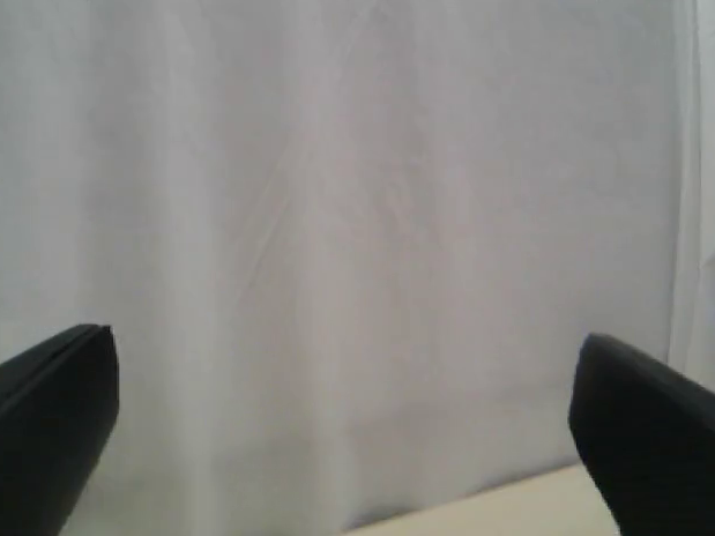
Given point (x=233, y=183) and point (x=695, y=320), the farther one from the lens is point (x=695, y=320).
Comparing point (x=531, y=251) with point (x=330, y=270), the object at greater depth is point (x=531, y=251).
Of point (x=293, y=386) and point (x=103, y=99), the shallower in depth is point (x=103, y=99).
Point (x=591, y=134) lies at roughly 78.3 cm from the camera.
